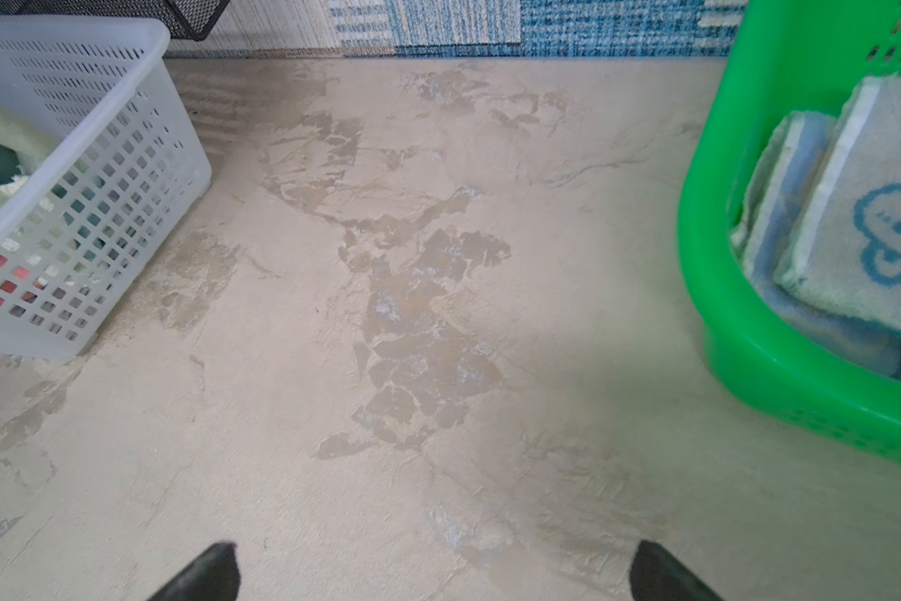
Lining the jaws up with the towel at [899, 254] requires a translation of 20 cm to the right and 4 cm up.
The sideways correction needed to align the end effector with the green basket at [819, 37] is 21 cm to the right.
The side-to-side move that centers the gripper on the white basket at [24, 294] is 26 cm to the left.
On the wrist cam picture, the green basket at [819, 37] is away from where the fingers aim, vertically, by 13 cm up.
